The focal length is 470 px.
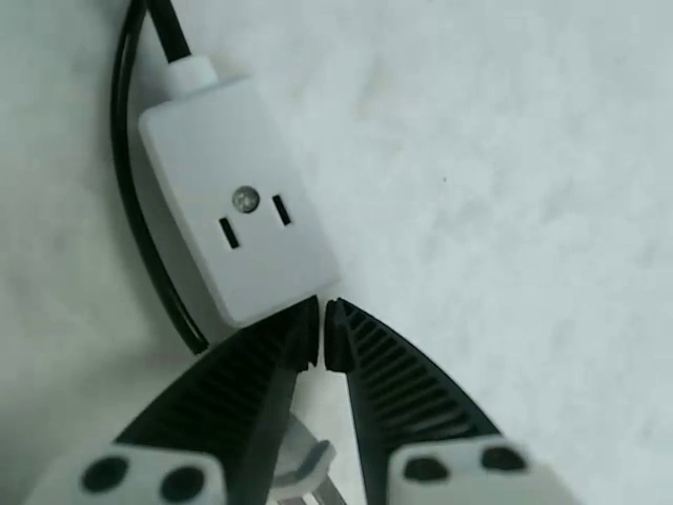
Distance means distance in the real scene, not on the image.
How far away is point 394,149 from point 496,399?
0.250 ft

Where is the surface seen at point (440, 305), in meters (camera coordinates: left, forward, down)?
(-0.026, 0.132, 0.015)

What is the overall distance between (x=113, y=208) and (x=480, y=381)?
107 mm

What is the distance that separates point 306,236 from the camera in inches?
4.39

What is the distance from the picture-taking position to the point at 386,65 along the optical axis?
12.8cm

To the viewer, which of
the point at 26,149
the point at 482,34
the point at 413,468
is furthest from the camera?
the point at 482,34

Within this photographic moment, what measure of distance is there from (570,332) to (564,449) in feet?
0.11

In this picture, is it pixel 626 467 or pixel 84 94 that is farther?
pixel 626 467

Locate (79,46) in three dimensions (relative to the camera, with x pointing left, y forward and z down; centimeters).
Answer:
(6.4, 11.3, -4.9)

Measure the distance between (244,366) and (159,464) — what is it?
2.9 cm

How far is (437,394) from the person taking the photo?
9.3 centimetres

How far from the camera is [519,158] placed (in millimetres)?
136

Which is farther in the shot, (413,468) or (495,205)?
(495,205)

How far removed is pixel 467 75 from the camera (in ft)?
0.44

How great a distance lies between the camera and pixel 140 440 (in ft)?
0.26

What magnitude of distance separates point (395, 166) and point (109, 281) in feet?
0.26

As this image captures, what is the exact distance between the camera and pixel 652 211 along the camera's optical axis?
0.14m

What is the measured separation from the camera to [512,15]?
0.14 metres

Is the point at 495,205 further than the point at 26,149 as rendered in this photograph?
Yes

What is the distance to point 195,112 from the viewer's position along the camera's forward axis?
10.6 cm

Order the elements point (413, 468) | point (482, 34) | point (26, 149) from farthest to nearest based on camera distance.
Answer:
1. point (482, 34)
2. point (26, 149)
3. point (413, 468)

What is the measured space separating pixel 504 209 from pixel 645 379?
0.07m

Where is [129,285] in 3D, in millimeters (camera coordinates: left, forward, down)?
(53, 116, 8)
